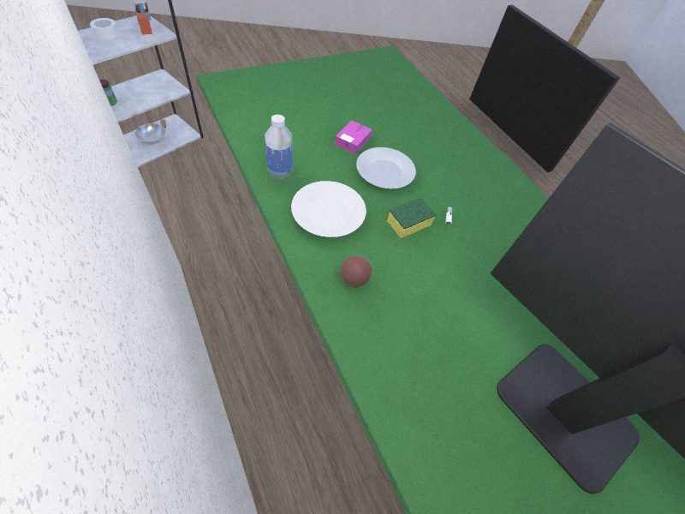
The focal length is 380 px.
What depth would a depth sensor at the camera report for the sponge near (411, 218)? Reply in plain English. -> That's 34.9 in.
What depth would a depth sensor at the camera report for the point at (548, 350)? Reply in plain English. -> That's 30.0 in.
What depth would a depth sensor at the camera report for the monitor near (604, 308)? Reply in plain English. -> That's 21.3 in.
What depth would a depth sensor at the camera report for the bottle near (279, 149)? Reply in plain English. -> That's 35.2 in.
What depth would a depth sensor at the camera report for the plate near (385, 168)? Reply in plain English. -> That's 40.6 in.
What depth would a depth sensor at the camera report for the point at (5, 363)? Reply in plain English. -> That's 7.4 in.
